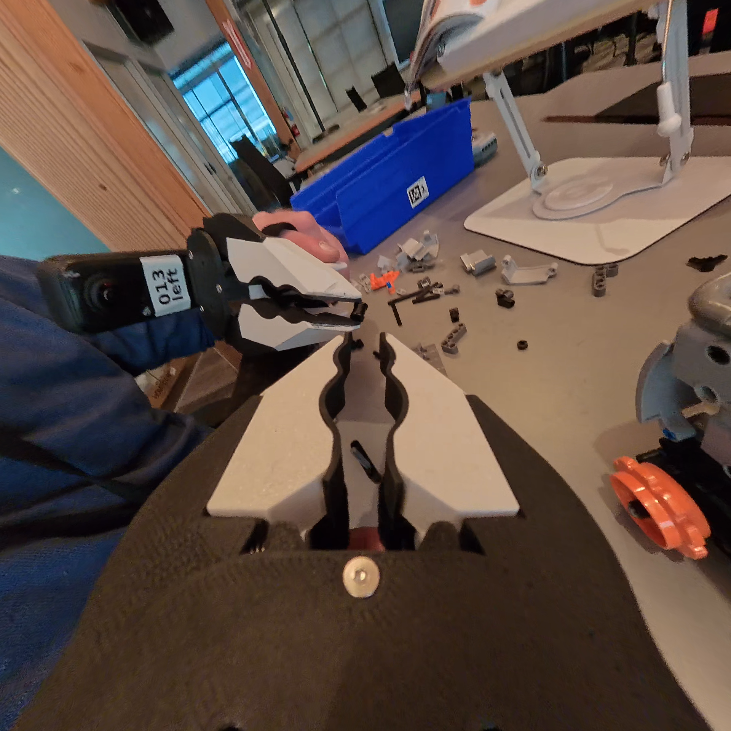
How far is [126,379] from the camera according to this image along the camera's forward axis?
0.328 meters

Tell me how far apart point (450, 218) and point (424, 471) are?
0.472m

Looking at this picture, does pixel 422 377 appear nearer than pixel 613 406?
Yes

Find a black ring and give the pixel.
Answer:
(522,345)

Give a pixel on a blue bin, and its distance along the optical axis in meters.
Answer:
(395,185), 0.480 meters

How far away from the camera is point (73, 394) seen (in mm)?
271

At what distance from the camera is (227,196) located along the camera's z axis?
4721 millimetres

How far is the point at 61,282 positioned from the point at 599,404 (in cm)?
31.4

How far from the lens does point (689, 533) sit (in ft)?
0.363

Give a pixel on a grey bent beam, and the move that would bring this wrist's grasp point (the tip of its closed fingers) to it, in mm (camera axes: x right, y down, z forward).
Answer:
(454, 338), offset (79, -9, 121)

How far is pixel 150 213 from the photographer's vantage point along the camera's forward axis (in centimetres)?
62.7

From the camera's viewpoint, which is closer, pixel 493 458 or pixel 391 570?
pixel 391 570

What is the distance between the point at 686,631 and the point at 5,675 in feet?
1.060

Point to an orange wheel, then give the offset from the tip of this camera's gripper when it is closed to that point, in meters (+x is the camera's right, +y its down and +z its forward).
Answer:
(658, 510), offset (0.112, 0.070, -0.035)

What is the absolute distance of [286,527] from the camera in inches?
2.32

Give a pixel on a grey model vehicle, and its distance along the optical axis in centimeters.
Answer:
(692, 375), 9.4 centimeters

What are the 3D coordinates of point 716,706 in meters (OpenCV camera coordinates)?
(0.119, 0.116, 0.104)

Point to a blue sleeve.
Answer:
[79, 395]

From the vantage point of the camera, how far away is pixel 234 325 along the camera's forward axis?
21.8 centimetres

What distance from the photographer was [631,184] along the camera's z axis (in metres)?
0.307

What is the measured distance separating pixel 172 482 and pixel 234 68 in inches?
274.56

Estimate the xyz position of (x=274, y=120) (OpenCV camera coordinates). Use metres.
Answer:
(-1.177, -3.176, 3.976)

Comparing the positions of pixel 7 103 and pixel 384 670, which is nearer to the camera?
pixel 384 670
